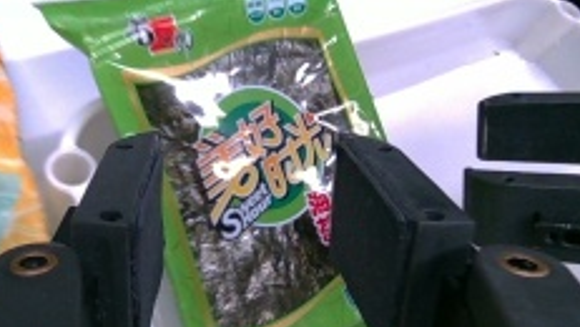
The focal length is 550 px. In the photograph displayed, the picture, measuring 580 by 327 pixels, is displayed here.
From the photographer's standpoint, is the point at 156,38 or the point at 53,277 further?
the point at 156,38

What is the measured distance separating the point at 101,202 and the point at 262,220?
0.113 metres

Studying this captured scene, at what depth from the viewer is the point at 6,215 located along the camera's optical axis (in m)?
0.153

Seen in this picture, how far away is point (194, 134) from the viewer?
0.182 m

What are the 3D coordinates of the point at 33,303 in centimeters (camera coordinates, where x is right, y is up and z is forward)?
(-3.1, -1.7, 6.2)

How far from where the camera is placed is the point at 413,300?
0.264 feet

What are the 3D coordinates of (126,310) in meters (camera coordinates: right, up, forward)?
(-0.025, -0.022, 0.079)

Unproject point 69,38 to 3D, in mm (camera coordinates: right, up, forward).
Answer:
(-70, 40, 166)

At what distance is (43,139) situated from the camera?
20.8cm

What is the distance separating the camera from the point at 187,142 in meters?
0.180

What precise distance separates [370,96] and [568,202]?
0.298 feet

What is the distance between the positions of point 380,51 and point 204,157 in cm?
13.6

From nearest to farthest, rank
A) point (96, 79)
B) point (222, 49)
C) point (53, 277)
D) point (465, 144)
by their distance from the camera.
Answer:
point (53, 277) → point (96, 79) → point (222, 49) → point (465, 144)

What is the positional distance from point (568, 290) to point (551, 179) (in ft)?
0.300

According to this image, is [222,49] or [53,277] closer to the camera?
[53,277]

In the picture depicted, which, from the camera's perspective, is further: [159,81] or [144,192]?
[159,81]

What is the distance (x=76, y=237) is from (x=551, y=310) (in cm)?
6.1

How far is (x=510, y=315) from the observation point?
0.216 feet

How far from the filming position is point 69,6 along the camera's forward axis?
173 millimetres

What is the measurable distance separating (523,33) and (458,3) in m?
0.048

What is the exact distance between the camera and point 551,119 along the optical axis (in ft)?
0.626

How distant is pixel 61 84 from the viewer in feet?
0.745

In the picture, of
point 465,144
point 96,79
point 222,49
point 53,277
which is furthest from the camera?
point 465,144
